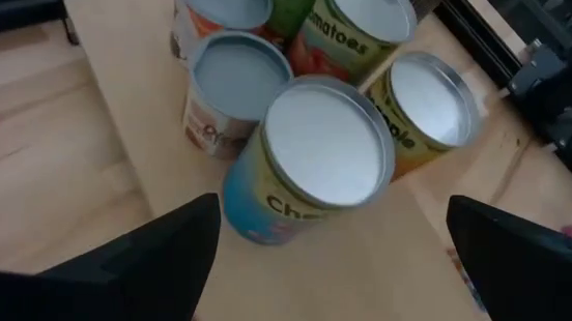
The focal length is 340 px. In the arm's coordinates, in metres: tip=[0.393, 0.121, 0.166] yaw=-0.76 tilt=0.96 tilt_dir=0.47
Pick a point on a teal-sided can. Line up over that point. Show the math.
Teal-sided can: at (298, 178)
Going straight down, the gripper lands at: (238, 277)
Error right in the image ≈ -0.004 m
Error up in the image ≈ 0.023 m
Image right, in the arm's axes = (cos(yaw), sin(yaw)) = (cos(-0.76), sin(-0.76)) = (0.725, -0.689)
Image up, in the arm's axes = (-sin(yaw), cos(yaw)) = (0.689, 0.725)
Move = error right × image right + error up × image up = -0.004 × (0.725, -0.689) + 0.023 × (0.689, 0.725) = (0.013, 0.019) m
Target = tip + move = (0.393, 0.121) + (0.013, 0.019) = (0.406, 0.140) m
Length of the move = √(0.013² + 0.019²) = 0.023 m
Lined up before moving (within 0.02 m)? 0.023 ≥ 0.02, so no
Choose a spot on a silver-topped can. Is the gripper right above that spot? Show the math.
Silver-topped can: at (240, 73)
Going straight down, the gripper lands at: (238, 277)
Error right in the image ≈ -0.027 m
Error up in the image ≈ 0.108 m
Image right, in the arm's axes = (cos(yaw), sin(yaw)) = (cos(-0.76), sin(-0.76)) = (0.725, -0.689)
Image up, in the arm's axes = (-sin(yaw), cos(yaw)) = (0.689, 0.725)
Move = error right × image right + error up × image up = -0.027 × (0.725, -0.689) + 0.108 × (0.689, 0.725) = (0.055, 0.097) m
Target = tip + move = (0.393, 0.121) + (0.055, 0.097) = (0.448, 0.218) m
Length of the move = √(0.055² + 0.097²) = 0.112 m
Lined up (within 0.02 m)? 0.112 ≥ 0.02, so no
